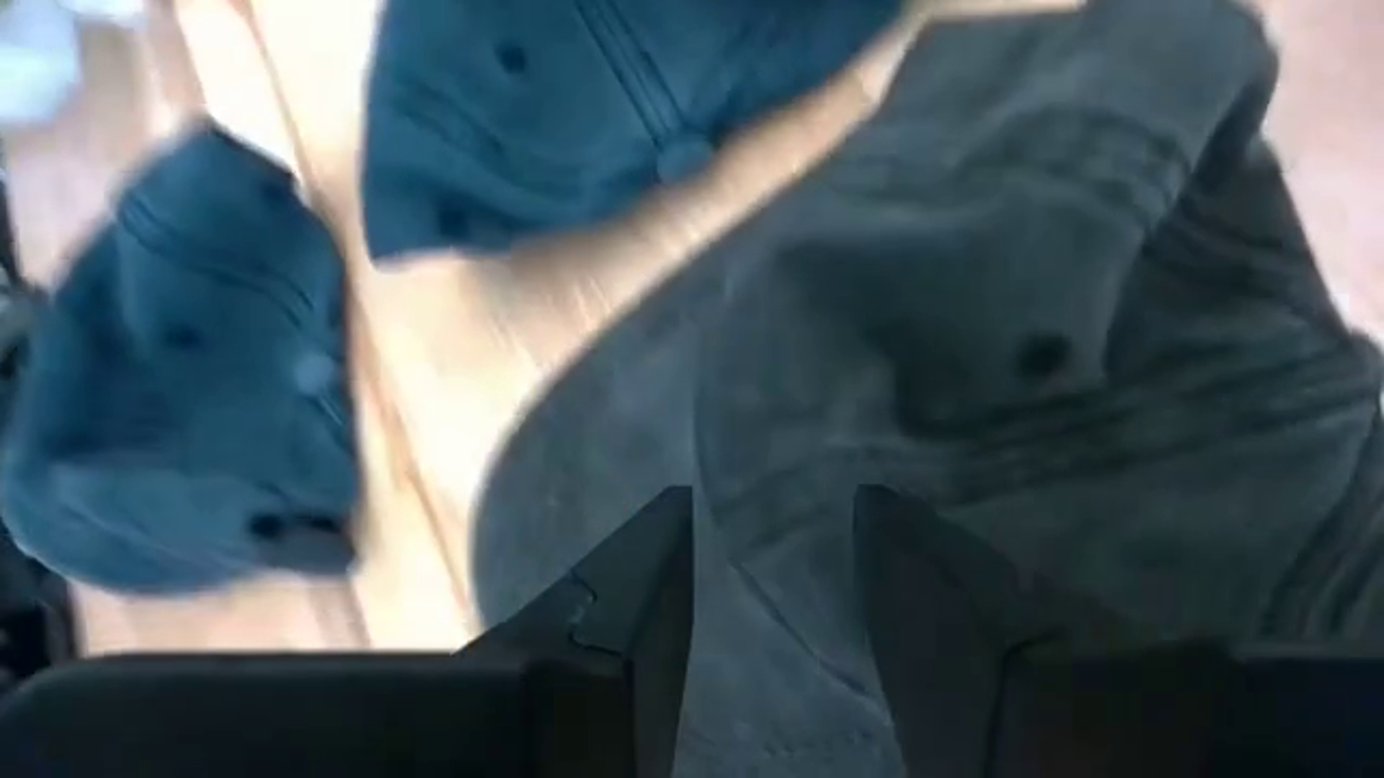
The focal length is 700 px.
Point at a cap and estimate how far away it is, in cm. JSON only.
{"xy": [1010, 327], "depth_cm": 12.7}
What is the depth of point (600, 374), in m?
0.18
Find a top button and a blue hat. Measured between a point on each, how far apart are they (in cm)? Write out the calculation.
Top button: at (688, 152), depth ≈ 19.1 cm
Blue hat: at (180, 472), depth ≈ 22.0 cm
Difference across the image ≈ 18.5 cm
Depth difference = 22.0 - 19.1 = 2.9 cm
Total distance = sqrt(difference across the image^2 + depth difference^2) = sqrt(18.5^2 + 2.9^2) = 18.7 cm
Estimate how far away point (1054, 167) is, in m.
0.12
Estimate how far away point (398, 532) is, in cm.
24.3
